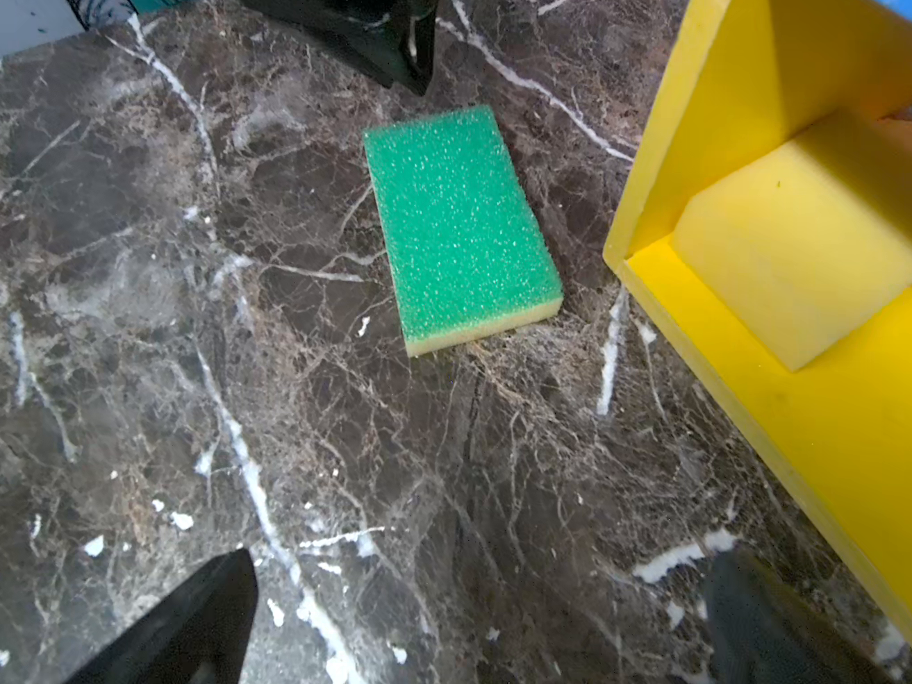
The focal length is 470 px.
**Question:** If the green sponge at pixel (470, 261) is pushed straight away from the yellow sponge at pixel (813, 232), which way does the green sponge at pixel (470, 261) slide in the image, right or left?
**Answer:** left

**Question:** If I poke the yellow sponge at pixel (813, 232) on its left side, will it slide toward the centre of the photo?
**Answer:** no

